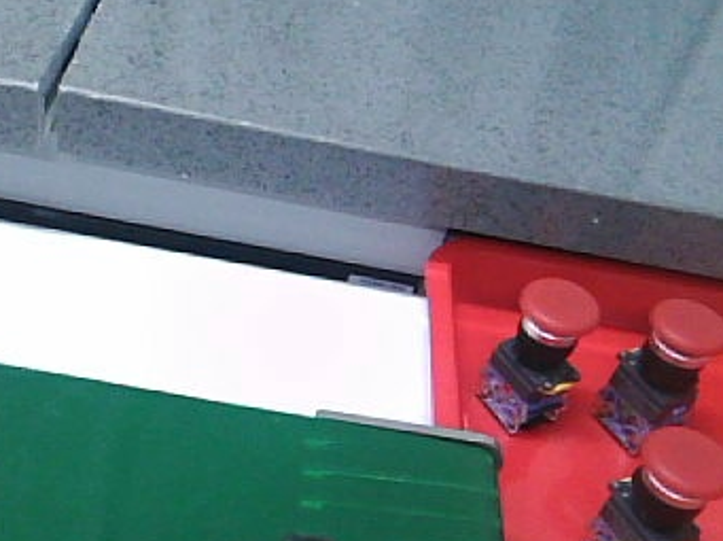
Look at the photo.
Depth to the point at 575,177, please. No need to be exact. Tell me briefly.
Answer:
The point at 575,177 has a depth from the camera of 56 centimetres.
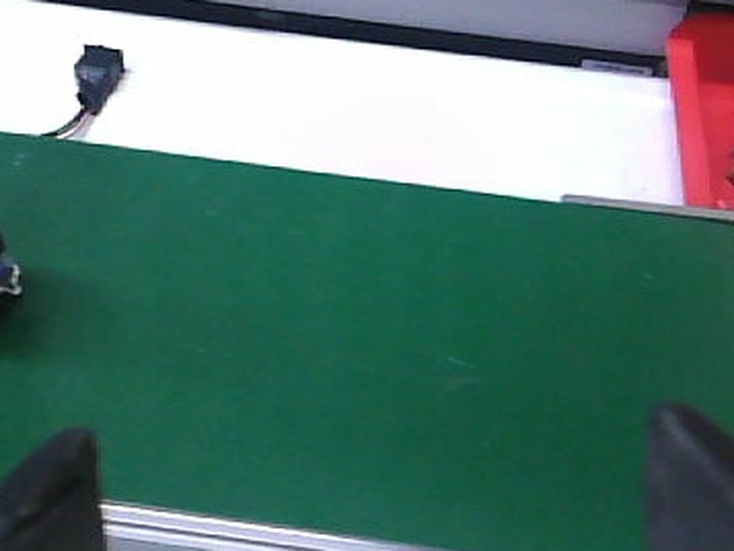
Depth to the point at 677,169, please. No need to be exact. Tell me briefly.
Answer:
The point at 677,169 has a depth from the camera of 51 centimetres.
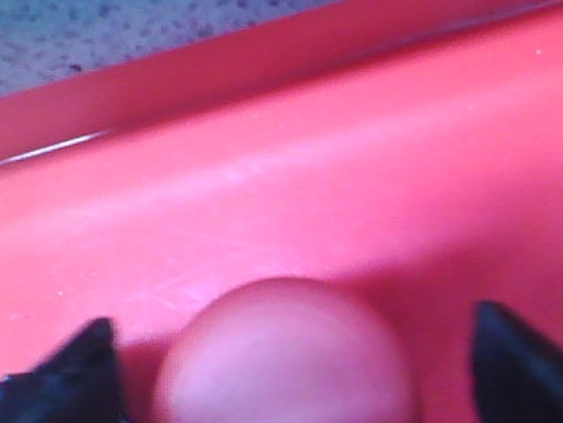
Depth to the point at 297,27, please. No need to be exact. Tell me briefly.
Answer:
The point at 297,27 has a depth from the camera of 15 centimetres.
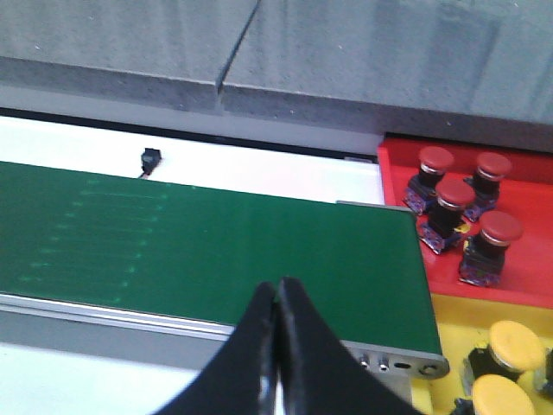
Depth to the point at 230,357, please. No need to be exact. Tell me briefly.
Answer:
The point at 230,357 has a depth from the camera of 8 centimetres.
